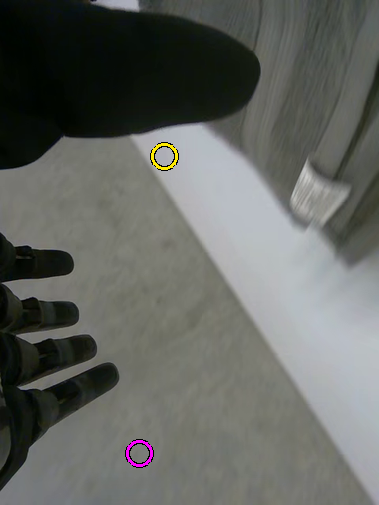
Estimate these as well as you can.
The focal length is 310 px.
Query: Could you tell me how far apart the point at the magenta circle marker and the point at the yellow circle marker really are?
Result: 60.0 cm
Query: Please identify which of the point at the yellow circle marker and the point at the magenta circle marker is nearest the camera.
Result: the point at the magenta circle marker
